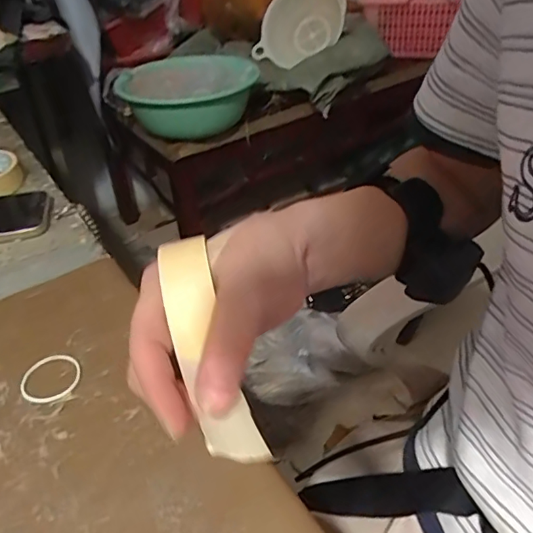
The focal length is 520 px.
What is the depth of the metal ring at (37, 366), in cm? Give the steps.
Edges: (21, 379), (80, 379)
Actual size ≈ 4.1 cm
Size in pixels = 80 - 21 = 59 px
Depth = focal length * actual size / size in pixels = 520 * 4.1 / 59 = 36.1 cm
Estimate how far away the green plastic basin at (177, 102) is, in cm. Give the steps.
Edges: (112, 89), (259, 76)
Actual size ≈ 34.1 cm
Size in pixels = sqrt((259 - 112)^2 + (89 - 76)^2) = 148 px
Depth = focal length * actual size / size in pixels = 520 * 34.1 / 148 = 119.8 cm
